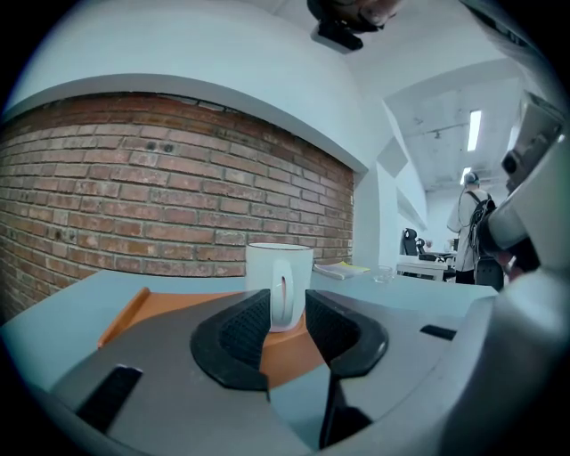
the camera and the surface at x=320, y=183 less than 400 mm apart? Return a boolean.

False

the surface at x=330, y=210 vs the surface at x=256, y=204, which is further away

My answer is the surface at x=330, y=210.

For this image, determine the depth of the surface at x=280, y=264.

Somewhere near 111 mm.

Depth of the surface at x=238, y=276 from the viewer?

It's about 474 mm away.

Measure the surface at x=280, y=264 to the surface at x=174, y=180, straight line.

It's about 487 mm.

